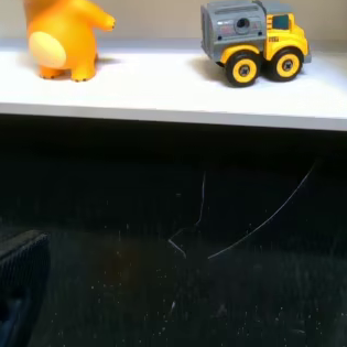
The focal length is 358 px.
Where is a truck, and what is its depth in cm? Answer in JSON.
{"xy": [255, 41], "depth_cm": 31.8}
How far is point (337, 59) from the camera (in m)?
0.386
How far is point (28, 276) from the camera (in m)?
0.087
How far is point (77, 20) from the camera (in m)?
0.339
